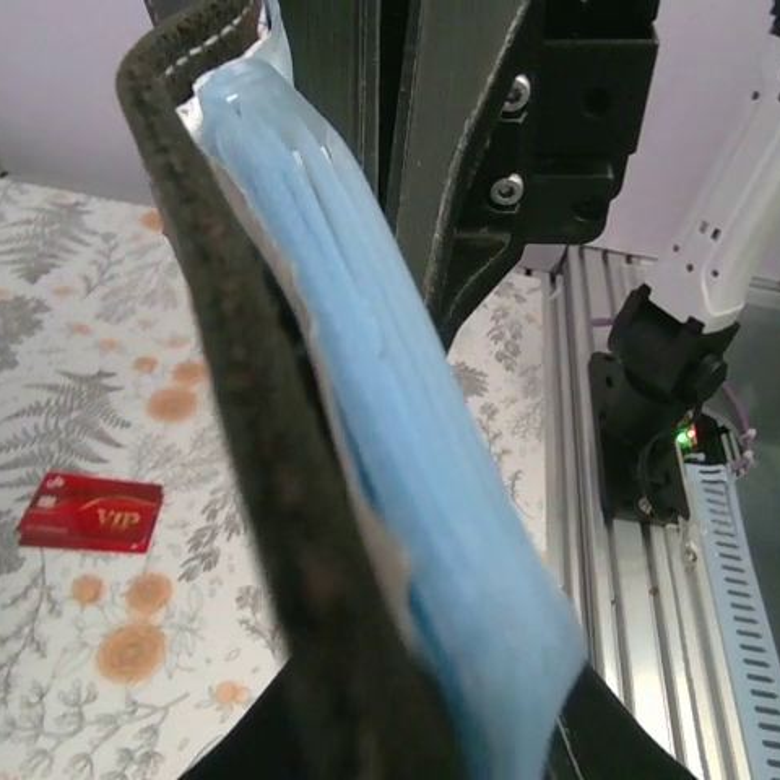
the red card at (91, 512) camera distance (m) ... 0.497
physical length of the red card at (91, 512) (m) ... 0.088
